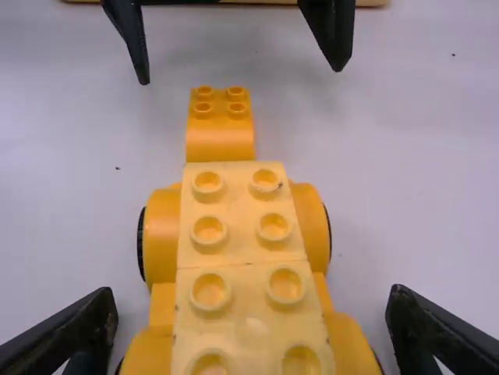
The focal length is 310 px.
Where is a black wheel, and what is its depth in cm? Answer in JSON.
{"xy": [141, 223], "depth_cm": 9.7}
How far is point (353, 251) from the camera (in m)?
0.124
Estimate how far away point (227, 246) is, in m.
0.076
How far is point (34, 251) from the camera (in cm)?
11.7
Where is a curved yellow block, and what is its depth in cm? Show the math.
Location: (313, 219)
Opposite edges: (303, 183), (326, 273)
Size in pixels = √((326 - 303)² + (273 - 183)²) = 93 px
Real size ≈ 3.0 cm
Distance = focal length · real size / size in pixels = 310 · 3.0 / 93 = 10.0 cm
